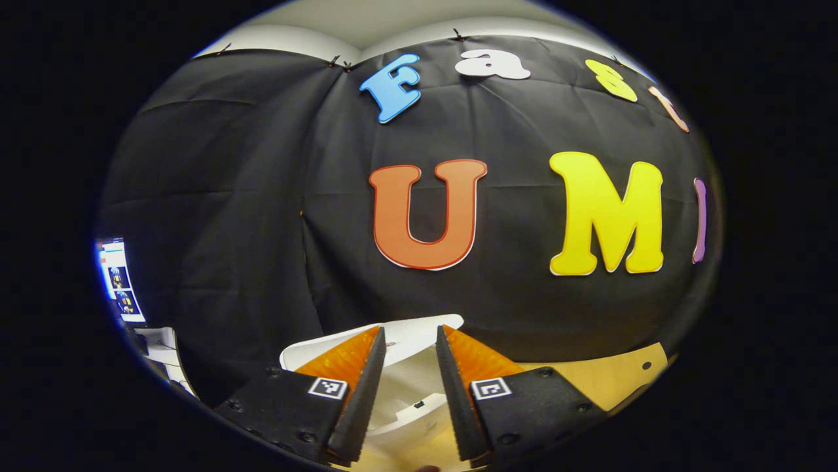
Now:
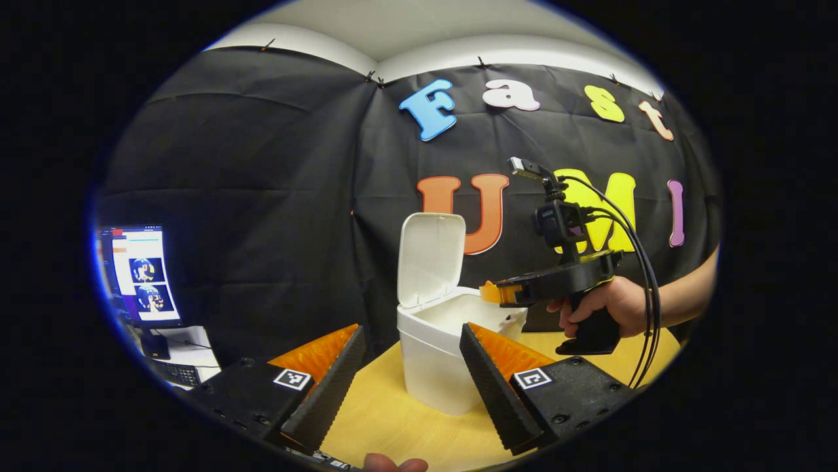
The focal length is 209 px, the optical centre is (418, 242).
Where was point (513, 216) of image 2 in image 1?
[492, 218]
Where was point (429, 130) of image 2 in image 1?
[389, 110]
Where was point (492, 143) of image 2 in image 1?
[466, 120]
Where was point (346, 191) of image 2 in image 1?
[294, 188]
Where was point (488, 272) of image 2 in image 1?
[453, 293]
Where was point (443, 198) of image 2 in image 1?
[398, 194]
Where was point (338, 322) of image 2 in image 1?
[295, 330]
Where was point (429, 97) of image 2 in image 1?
[392, 73]
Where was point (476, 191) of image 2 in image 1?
[441, 183]
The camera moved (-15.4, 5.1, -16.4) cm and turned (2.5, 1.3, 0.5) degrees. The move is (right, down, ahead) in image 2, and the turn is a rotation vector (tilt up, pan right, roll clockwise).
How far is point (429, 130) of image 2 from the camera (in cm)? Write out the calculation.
Match in image 1: (389, 110)
Lens distortion: too large to triangulate
Depth by eye: about 73.4 cm
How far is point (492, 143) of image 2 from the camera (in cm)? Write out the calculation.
Match in image 1: (466, 120)
Lens distortion: too large to triangulate
Depth by eye: about 64.3 cm
